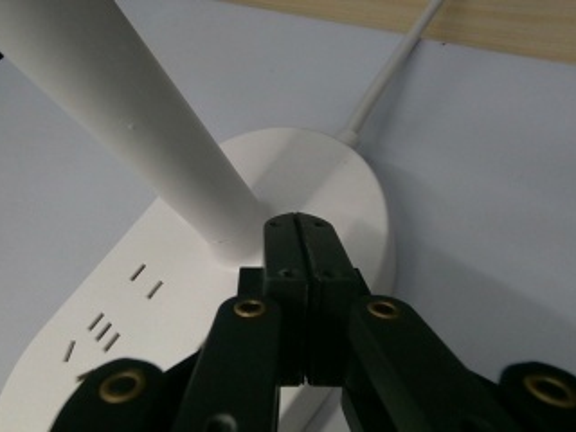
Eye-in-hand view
Q: How far is the stem at x=144, y=116 from point x=98, y=197, in centimeters?
A: 16.4 cm
Q: Quick one: the stem at x=144, y=116 nearer the lens than point x=121, y=296? (yes/no)
A: yes
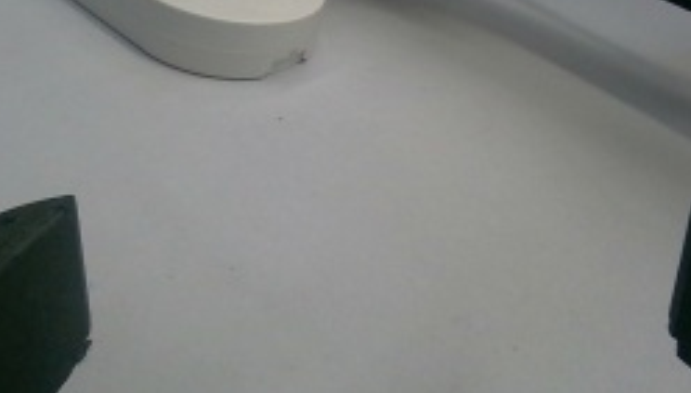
Q: How far is point x=132, y=391 from point x=486, y=319, in centimeters?
A: 11.5 cm
Q: Quick one: point x=199, y=352 nearer the lens than point x=486, y=319? (yes/no)
A: yes
